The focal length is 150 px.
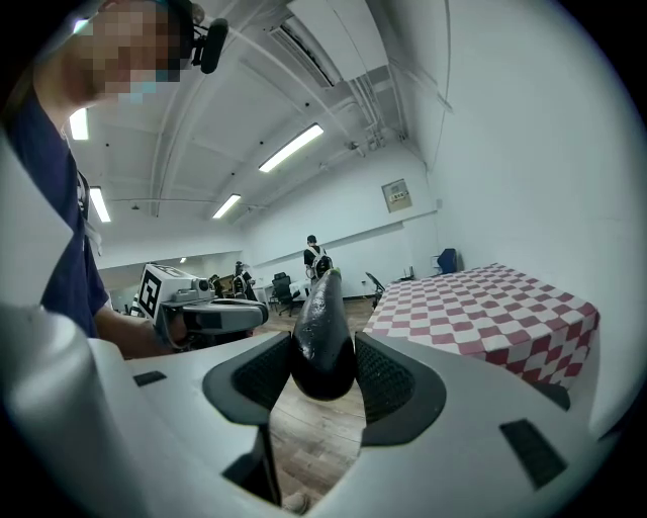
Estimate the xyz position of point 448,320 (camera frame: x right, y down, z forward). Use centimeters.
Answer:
(54.4, 27.9, 52.5)

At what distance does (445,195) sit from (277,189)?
3042 mm

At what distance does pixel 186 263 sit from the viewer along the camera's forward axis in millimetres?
4502

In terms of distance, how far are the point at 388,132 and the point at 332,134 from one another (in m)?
0.89

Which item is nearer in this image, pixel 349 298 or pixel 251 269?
pixel 349 298

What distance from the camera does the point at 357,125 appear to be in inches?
72.86

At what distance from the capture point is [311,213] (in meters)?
3.15

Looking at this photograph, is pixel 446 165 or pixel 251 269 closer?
pixel 446 165

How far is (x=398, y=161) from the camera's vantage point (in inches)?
83.80

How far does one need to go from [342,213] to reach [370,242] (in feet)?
2.48

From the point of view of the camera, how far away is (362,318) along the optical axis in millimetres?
2247

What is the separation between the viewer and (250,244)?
4454 millimetres

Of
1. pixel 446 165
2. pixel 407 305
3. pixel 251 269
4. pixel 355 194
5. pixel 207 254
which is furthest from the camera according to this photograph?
pixel 251 269

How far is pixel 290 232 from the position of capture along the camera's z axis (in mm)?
3530

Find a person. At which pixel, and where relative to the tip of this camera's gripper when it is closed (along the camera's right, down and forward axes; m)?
(317,260), offset (-0.080, 0.011, 2.241)

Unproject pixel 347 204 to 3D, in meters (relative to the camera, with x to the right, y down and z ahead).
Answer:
(0.443, -0.963, 2.742)

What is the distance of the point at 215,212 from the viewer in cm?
280.6

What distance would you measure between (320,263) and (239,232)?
11.418 ft

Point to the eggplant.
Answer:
[325, 338]
